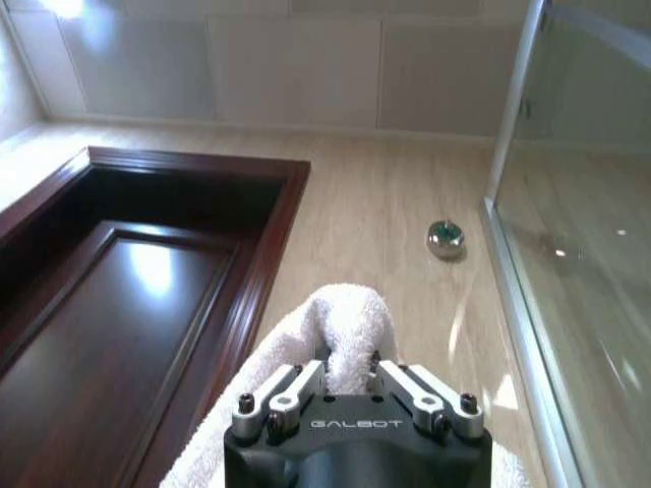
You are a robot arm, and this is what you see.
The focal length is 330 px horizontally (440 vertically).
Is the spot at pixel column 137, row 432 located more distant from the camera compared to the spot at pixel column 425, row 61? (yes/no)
No
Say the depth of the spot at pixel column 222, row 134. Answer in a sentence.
It's roughly 1287 mm from the lens.
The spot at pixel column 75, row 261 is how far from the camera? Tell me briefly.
Approximately 1002 mm.
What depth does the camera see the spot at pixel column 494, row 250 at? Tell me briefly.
Somewhere near 808 mm.
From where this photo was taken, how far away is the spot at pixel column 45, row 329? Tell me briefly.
Estimated at 846 mm.
